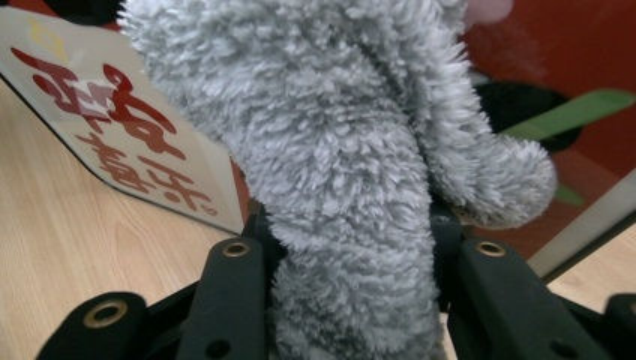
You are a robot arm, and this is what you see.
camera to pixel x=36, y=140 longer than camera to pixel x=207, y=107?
Yes
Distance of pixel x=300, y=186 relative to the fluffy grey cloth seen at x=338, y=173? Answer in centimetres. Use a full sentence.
A string stretched from the fluffy grey cloth seen at x=338, y=173 to pixel x=300, y=186 would measure 0.9 cm.
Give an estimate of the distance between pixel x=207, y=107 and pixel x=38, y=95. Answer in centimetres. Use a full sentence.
As the crow flies, pixel x=207, y=107 to pixel x=38, y=95 is 18.3 cm.
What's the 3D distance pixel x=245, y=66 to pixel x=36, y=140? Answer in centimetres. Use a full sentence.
The distance separating pixel x=245, y=66 and pixel x=36, y=140 is roughly 35.0 cm.
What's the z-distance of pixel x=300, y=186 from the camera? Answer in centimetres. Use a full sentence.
Measured from the camera, pixel x=300, y=186 is 7.0 cm away.
